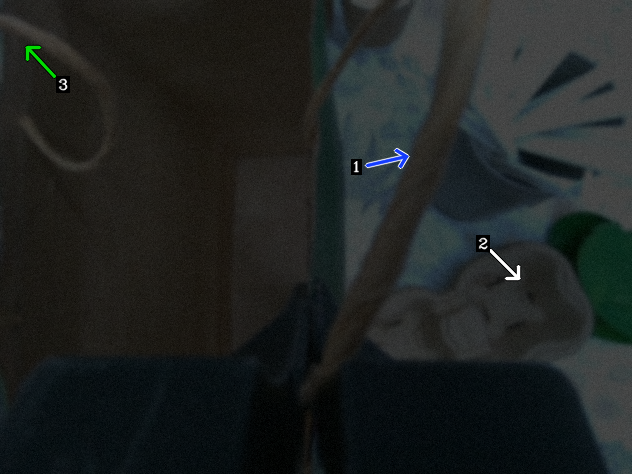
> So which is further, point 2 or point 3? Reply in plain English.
Point 2 is more distant.
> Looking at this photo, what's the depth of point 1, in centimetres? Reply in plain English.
Its depth is about 42.0 cm.
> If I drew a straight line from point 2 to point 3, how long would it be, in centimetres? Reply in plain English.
roughly 39.9 cm
